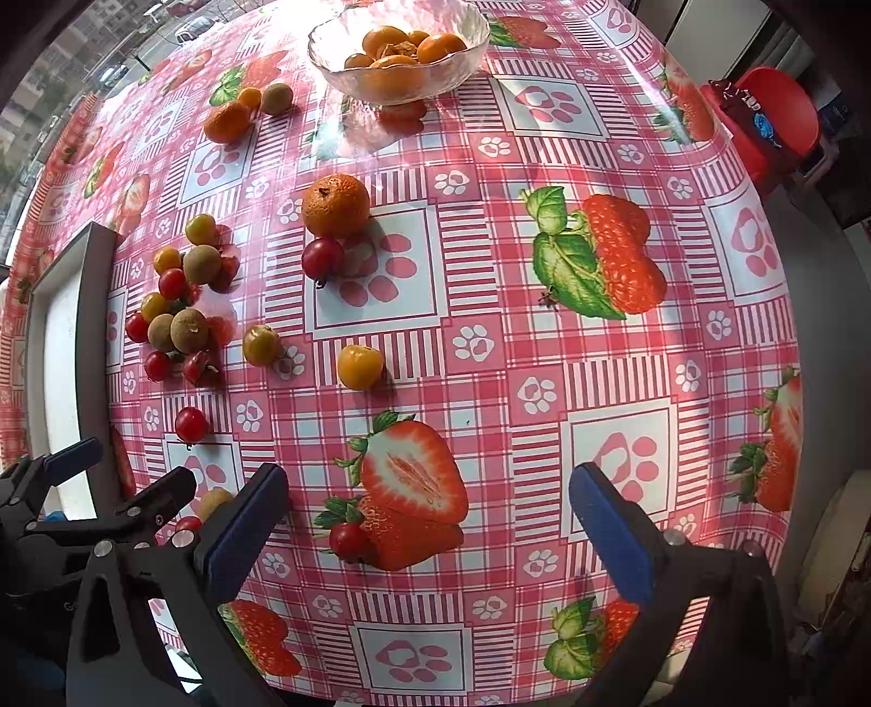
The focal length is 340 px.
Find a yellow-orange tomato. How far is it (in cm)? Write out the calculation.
Location: (358, 364)
Edge pixels: (336, 362), (382, 373)
Size in the image = sqrt((382 - 336)**2 + (373 - 362)**2) = 47 px
Physical size ~ 2.2 cm
Distance = focal length * physical size / size in the image = 340 * 2.2 / 47 = 15.9 cm
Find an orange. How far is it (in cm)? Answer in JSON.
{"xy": [337, 199], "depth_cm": 14.1}
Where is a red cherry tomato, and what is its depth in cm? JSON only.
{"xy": [140, 322], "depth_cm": 16.4}
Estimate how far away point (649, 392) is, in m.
0.15
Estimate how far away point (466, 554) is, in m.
0.15
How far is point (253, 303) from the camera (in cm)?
17.1
